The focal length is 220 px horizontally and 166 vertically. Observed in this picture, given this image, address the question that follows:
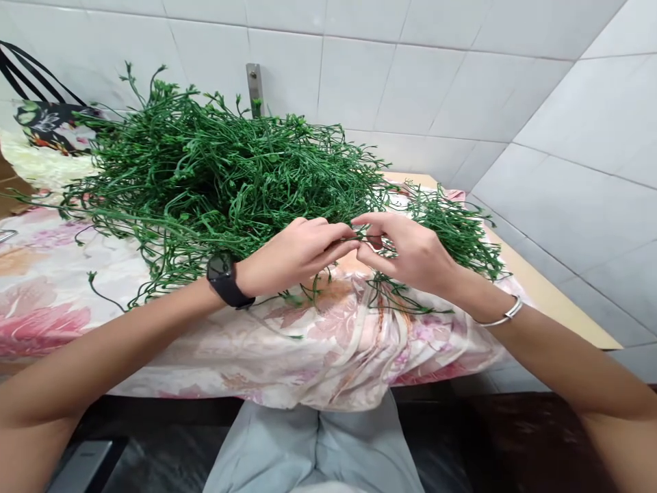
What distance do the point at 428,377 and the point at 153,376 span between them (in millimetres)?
419

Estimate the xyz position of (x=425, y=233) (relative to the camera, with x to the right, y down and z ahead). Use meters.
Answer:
(0.081, -0.014, 0.183)

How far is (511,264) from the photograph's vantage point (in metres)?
0.352

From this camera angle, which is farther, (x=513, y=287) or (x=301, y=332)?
(x=513, y=287)

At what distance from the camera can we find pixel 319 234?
0.587 feet

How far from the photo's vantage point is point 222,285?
0.542ft

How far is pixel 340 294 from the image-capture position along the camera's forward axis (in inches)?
9.99

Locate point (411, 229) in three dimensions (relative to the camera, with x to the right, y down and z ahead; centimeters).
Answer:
(6.7, -1.8, 17.8)

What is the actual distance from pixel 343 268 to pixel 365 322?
0.090 metres

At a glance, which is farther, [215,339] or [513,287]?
[513,287]

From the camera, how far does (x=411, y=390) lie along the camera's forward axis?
0.905 metres

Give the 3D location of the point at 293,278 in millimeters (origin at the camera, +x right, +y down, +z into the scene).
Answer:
(-29, 35, 178)

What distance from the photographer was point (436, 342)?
0.223m

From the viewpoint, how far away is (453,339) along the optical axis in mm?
229

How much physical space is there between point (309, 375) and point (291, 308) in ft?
0.411

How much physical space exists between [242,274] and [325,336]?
119 millimetres

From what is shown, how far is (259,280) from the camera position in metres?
0.172

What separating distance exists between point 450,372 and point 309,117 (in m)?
0.720

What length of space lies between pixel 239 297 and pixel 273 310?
69 millimetres

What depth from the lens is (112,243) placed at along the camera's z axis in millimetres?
296
